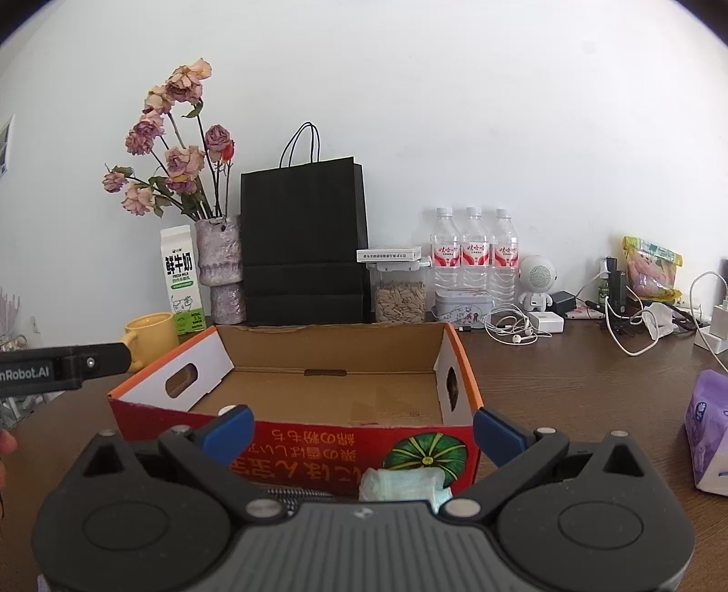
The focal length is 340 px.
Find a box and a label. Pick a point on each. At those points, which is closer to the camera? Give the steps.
Box: pixel (340, 399), depth ≈ 38.3 cm
Label: pixel (446, 255), depth ≈ 64.8 cm
Compare the depths: 38.3 < 64.8
Closer: box
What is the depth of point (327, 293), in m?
0.644
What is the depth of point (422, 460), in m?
0.215
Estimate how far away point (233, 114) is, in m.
0.654
